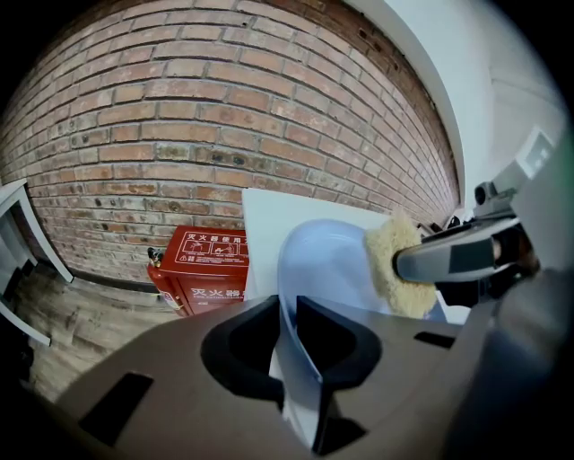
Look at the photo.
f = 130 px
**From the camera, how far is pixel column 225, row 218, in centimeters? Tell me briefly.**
Measured from the camera, pixel column 225, row 218 is 48.1 centimeters away.

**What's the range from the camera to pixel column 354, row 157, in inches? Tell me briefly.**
The camera sees pixel column 354, row 157 at a depth of 18.6 inches.

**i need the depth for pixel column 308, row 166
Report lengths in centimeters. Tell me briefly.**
Seen from the camera, pixel column 308, row 166 lies at a depth of 45.0 centimeters.

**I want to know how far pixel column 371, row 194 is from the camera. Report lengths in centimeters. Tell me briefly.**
Pixel column 371, row 194 sits 62.3 centimeters from the camera.

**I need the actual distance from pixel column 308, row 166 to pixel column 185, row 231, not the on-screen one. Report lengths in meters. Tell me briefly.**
A string stretched from pixel column 308, row 166 to pixel column 185, row 231 would measure 0.497 meters.

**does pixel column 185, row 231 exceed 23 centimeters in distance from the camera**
Yes.

